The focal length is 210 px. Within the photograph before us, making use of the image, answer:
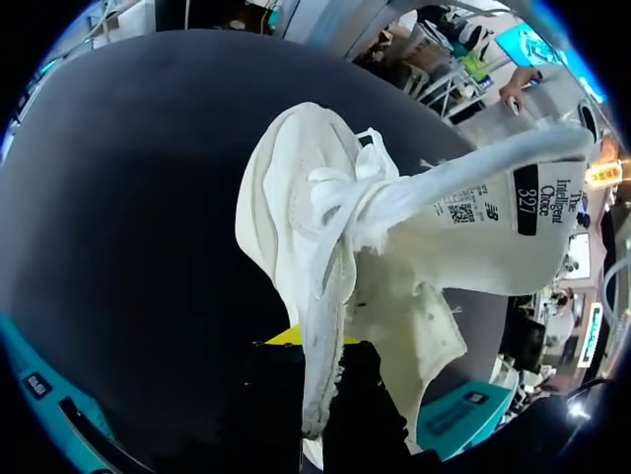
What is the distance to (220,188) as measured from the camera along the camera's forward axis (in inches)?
7.81

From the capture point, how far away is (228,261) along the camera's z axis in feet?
0.636

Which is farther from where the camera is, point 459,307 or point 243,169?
point 459,307

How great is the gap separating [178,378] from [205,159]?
0.800 ft

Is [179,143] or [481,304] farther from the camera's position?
[481,304]

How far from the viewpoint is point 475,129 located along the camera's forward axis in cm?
56.0

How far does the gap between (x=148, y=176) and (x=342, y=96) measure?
30.0cm

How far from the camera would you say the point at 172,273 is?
0.171 m

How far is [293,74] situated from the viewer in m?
0.248

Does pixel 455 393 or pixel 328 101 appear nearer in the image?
pixel 328 101

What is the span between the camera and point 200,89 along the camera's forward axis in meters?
0.195

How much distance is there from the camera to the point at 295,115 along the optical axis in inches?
5.05

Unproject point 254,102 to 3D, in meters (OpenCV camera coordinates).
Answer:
(-0.077, -0.183, 0.221)

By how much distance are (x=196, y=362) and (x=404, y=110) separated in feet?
1.717

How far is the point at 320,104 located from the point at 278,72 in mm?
90

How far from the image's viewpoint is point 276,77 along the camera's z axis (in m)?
0.237

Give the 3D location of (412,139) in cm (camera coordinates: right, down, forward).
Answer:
(18.2, -18.8, 32.0)
